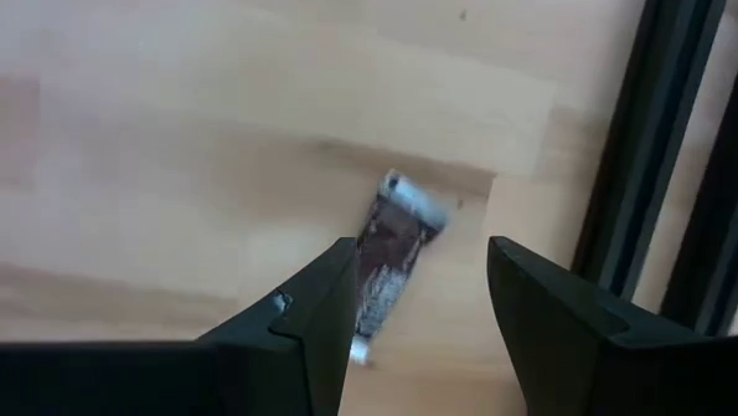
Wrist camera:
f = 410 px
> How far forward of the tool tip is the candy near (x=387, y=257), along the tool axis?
2.3 in forward.
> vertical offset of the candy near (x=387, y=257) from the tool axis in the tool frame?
1.3 in down.
